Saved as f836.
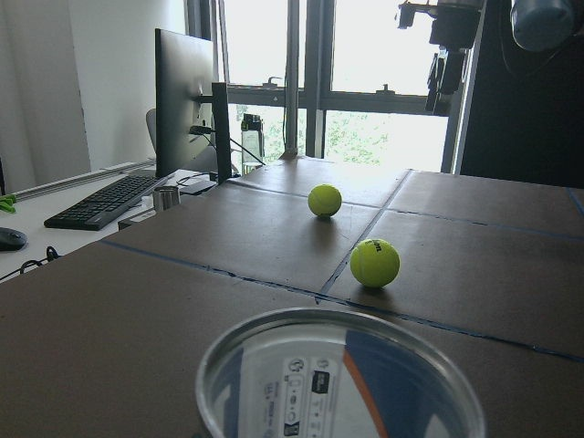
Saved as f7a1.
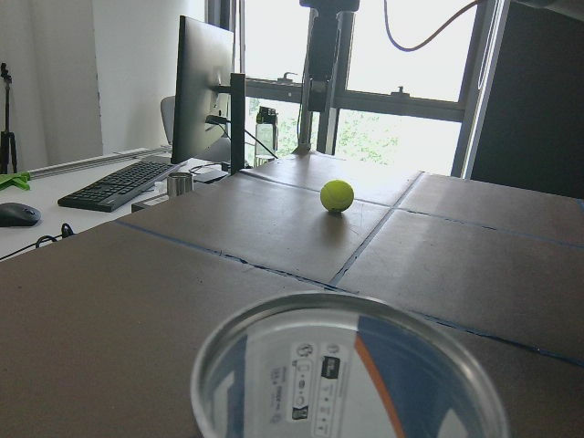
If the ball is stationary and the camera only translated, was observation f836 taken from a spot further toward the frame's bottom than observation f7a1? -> no
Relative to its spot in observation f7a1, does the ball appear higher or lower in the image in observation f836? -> lower
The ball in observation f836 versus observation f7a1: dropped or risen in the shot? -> dropped
